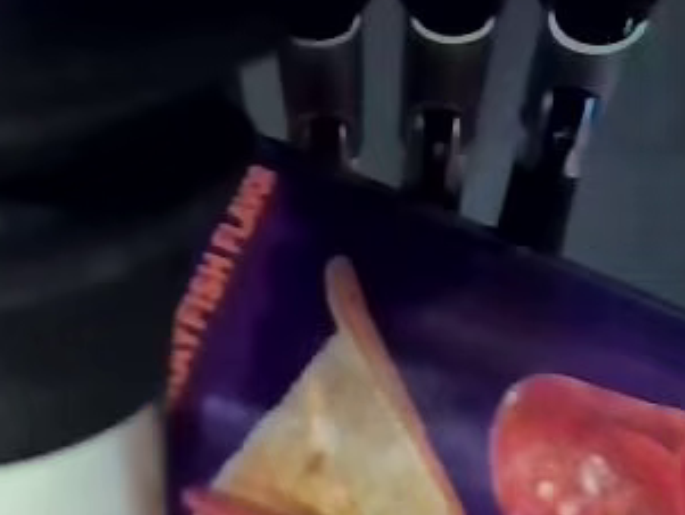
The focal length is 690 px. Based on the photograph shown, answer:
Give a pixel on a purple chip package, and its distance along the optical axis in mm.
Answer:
(631,497), 94 mm

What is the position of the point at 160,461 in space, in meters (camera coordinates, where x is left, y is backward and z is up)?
(0.020, -0.076, -0.023)

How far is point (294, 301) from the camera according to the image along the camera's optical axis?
92mm

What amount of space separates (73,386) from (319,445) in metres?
0.038

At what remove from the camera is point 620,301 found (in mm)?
102

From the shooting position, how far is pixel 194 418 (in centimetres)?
8.9

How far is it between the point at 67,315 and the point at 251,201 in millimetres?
39

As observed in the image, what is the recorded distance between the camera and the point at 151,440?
7.3 centimetres

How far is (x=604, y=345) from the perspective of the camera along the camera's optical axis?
98mm

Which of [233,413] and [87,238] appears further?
[233,413]

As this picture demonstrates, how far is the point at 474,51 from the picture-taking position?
0.111 m

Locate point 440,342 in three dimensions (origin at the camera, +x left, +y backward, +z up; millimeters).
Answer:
(-13, -94, -12)

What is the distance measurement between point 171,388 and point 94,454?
0.89 inches

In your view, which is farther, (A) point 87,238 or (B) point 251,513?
(B) point 251,513

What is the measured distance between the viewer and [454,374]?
0.308 feet

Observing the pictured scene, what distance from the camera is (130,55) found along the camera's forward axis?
0.168 ft

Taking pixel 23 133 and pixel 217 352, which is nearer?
pixel 23 133

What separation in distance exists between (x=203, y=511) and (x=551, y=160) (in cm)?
8.4
